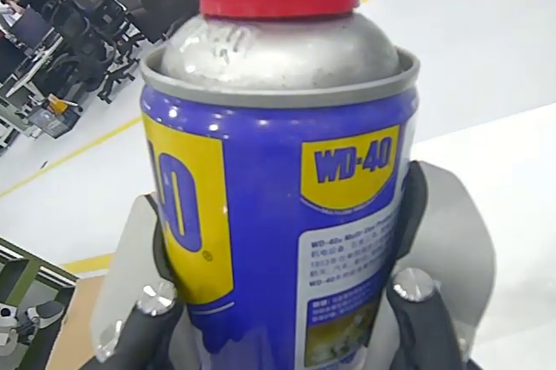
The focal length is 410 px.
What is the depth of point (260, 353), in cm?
9.8
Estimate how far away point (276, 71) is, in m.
0.075
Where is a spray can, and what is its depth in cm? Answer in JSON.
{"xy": [278, 108], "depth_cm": 7.4}
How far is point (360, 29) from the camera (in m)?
0.081
